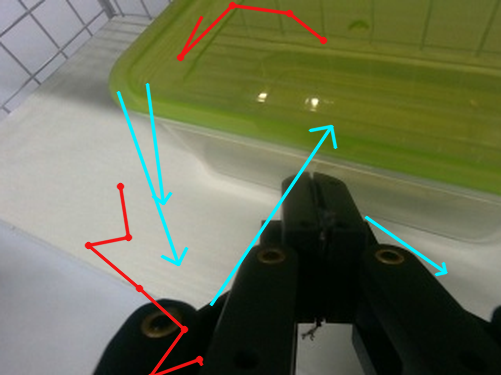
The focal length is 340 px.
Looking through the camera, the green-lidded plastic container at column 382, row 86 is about 16 centimetres away.
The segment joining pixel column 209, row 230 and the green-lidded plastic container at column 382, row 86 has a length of 10 centimetres.
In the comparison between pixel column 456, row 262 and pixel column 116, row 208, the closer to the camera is pixel column 456, row 262.
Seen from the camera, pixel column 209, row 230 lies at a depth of 14 centimetres.
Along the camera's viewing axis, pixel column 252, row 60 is 19 centimetres out.
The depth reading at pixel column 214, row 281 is 12 centimetres.
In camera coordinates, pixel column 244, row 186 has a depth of 14 centimetres.
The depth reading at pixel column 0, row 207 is 17 centimetres.
